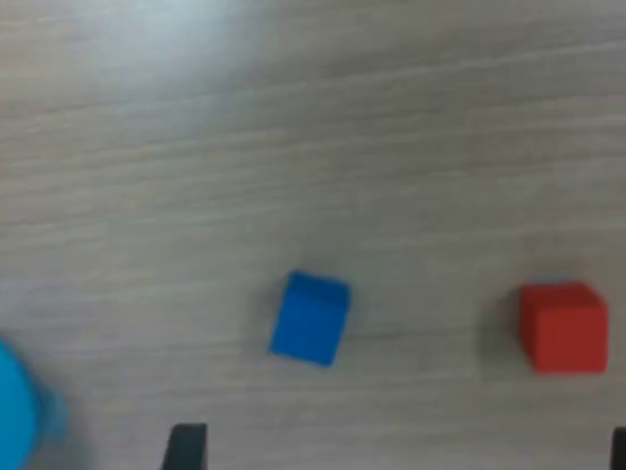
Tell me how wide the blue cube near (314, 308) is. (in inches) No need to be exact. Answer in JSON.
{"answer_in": 1}
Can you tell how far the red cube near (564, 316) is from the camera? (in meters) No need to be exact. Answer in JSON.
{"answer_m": 0.25}
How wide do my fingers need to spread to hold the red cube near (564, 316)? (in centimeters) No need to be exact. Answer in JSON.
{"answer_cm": 3}
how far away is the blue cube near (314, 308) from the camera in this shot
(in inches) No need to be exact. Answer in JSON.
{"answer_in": 10}
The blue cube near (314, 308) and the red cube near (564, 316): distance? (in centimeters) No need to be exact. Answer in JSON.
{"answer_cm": 9}
